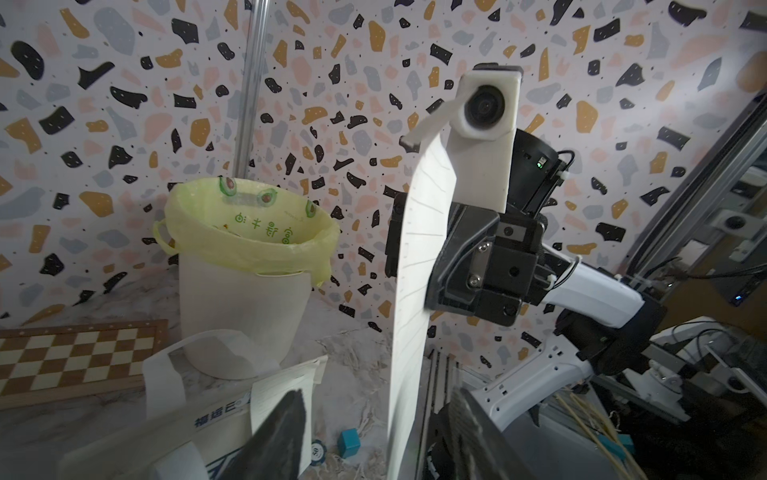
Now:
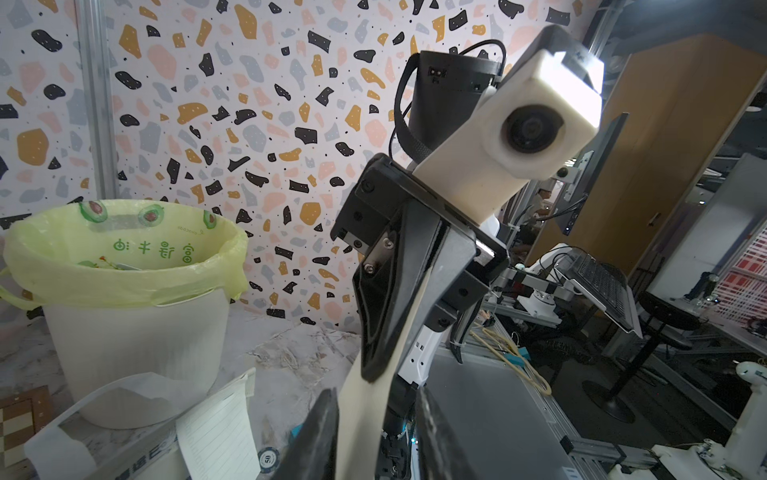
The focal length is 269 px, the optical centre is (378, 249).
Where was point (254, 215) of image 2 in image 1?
[347, 214]
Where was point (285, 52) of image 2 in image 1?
[406, 64]
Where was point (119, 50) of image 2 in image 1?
[271, 60]
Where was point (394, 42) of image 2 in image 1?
[522, 55]
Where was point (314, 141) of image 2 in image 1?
[416, 150]
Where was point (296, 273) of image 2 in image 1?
[373, 276]
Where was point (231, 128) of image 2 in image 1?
[343, 131]
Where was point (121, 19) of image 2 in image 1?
[278, 35]
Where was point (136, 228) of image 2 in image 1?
[254, 206]
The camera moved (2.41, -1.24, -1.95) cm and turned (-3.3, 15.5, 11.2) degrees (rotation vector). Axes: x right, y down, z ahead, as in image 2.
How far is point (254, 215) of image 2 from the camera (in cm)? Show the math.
In image 1: (347, 214)
Lens distortion: small
With the camera's turn undone = (347, 214) rotated by (3.3, -15.5, -11.2) degrees = (260, 210)
Shift in x = 260 - 254 = 6 px, too small to triangulate
Estimated depth ≈ 72.3 cm
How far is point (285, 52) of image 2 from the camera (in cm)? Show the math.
In image 1: (406, 64)
Lens distortion: small, but non-square pixels can throw off triangulation
Estimated depth ≈ 60.7 cm
